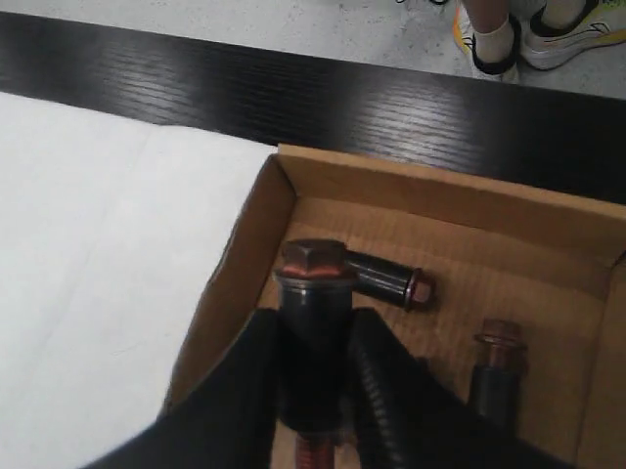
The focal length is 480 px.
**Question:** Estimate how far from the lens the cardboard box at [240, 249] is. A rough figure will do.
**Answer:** about 23 cm

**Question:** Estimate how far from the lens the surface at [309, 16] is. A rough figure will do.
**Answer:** about 131 cm

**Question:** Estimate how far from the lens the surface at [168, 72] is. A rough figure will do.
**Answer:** about 32 cm

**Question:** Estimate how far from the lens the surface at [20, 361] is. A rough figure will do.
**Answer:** about 27 cm

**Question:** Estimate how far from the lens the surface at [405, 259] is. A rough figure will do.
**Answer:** about 23 cm

